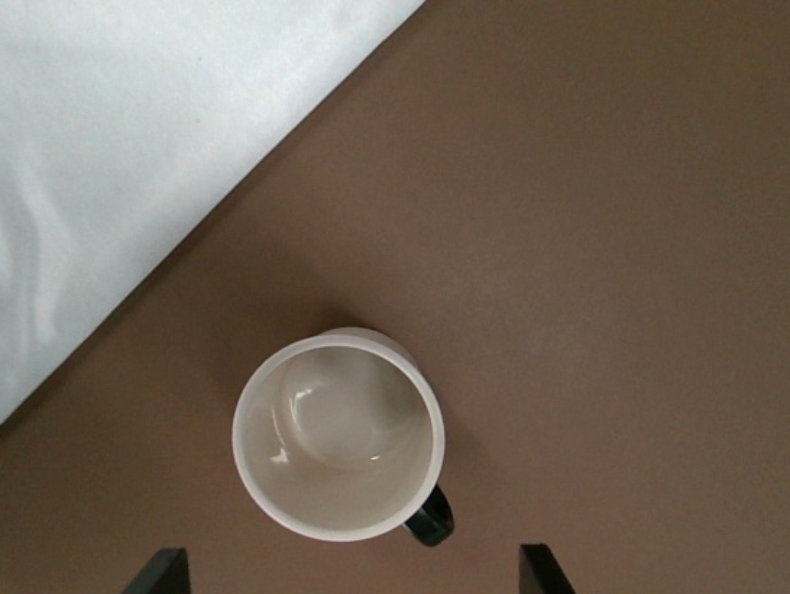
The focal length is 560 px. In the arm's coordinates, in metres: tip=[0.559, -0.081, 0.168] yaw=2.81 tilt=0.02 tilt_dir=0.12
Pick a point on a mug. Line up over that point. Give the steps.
Mug: at (337, 433)
Spot straight below the gripper: (378, 414)
Offset right in the image ≈ -0.025 m
Offset up in the image ≈ -0.012 m
Image right, in the arm's axes = (cos(yaw), sin(yaw)) = (cos(2.81), sin(2.81)) = (-0.946, 0.326)
Image up, in the arm's axes = (-sin(yaw), cos(yaw)) = (-0.326, -0.946)
Move = offset right × image right + offset up × image up = -0.025 × (-0.946, 0.326) + (-0.012) × (-0.326, -0.946) = (0.028, 0.003) m
Goal = tip + move = (0.559, -0.081) + (0.028, 0.003) = (0.587, -0.078) m
Length of the move = √(0.028² + 0.003²) = 0.028 m
Lined up already (within 0.02 m)? 0.028 ≥ 0.02, so no
